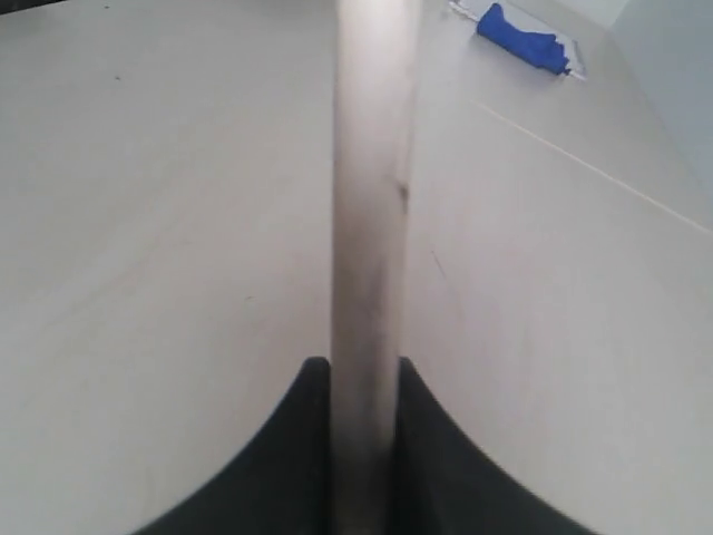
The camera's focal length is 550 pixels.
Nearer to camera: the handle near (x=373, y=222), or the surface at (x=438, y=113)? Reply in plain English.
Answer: For the handle near (x=373, y=222) versus the surface at (x=438, y=113), closer to the camera is the handle near (x=373, y=222).
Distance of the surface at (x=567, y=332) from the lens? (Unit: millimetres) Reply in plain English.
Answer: The distance from the camera to the surface at (x=567, y=332) is 384 mm.
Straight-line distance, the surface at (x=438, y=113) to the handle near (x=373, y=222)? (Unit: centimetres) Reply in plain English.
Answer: Between the surface at (x=438, y=113) and the handle near (x=373, y=222), the distance is 53.4 cm.
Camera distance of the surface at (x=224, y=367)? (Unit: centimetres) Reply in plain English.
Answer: The range from the camera to the surface at (x=224, y=367) is 25.3 cm.
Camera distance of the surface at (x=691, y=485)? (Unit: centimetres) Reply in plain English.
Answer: The surface at (x=691, y=485) appears at a camera distance of 32.1 cm.
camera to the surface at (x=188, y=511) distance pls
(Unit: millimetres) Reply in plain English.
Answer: The surface at (x=188, y=511) is at a depth of 65 mm.
